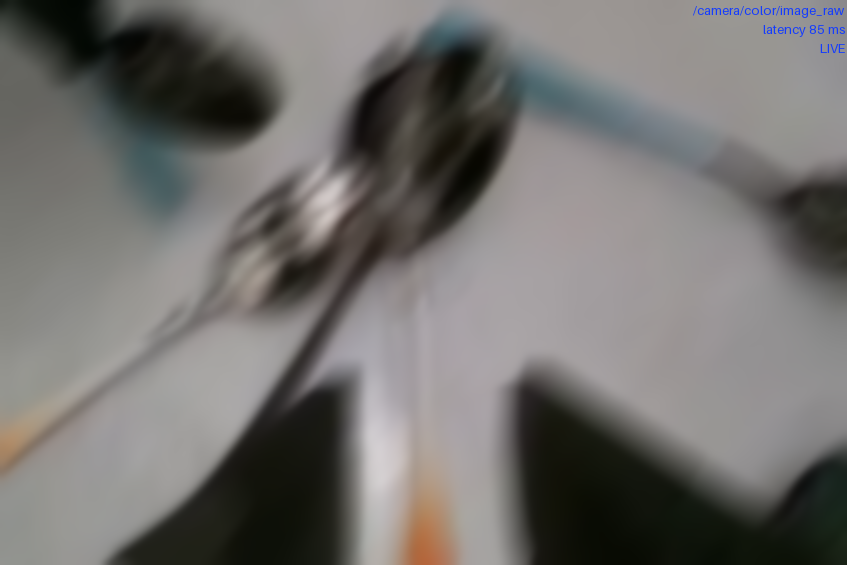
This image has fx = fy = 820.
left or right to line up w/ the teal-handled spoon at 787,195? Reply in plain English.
With the gripper as reference, the teal-handled spoon at 787,195 sits to the right.
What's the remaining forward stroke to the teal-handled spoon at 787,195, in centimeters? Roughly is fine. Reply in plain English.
The fingertips would draw even with the teal-handled spoon at 787,195 after a forward move of 18 cm.
